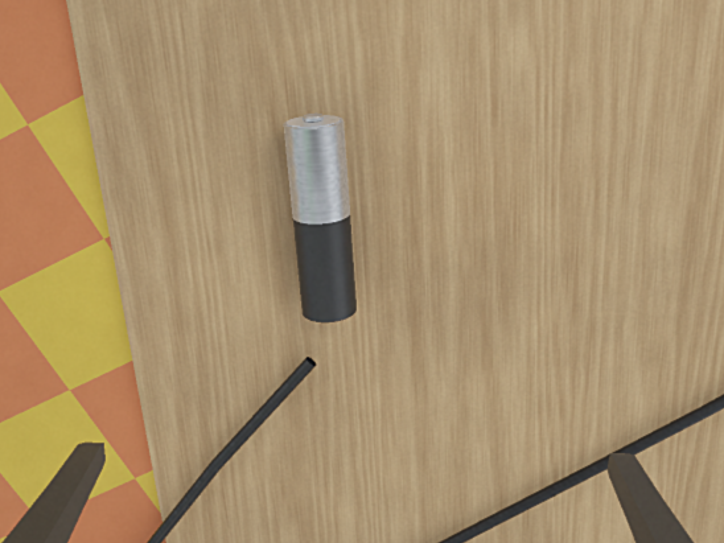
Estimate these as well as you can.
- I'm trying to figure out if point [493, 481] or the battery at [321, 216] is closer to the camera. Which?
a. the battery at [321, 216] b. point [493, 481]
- a. the battery at [321, 216]
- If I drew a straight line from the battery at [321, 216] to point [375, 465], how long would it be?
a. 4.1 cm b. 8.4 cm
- b. 8.4 cm
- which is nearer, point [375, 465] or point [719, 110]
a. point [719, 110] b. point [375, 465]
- a. point [719, 110]
